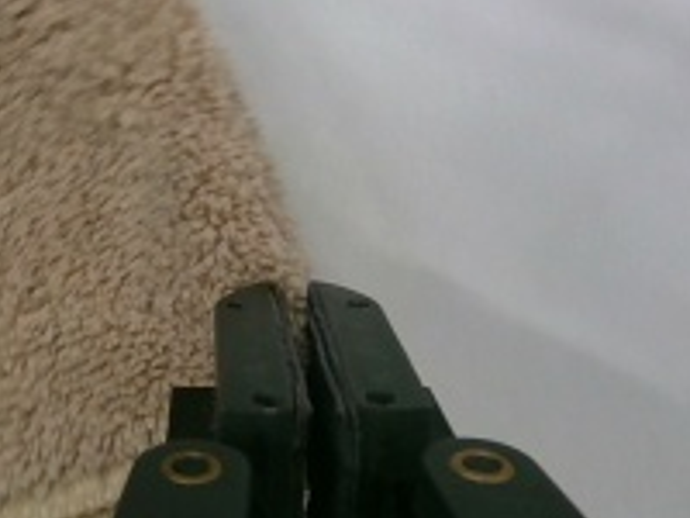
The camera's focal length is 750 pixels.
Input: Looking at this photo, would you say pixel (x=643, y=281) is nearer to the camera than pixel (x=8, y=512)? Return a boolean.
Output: false
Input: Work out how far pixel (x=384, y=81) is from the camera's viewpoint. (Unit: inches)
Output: 6.6 inches from the camera.
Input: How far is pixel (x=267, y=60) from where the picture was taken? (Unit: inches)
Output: Maybe 6.8 inches.
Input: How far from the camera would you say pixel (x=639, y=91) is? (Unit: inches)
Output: That's 6.4 inches.
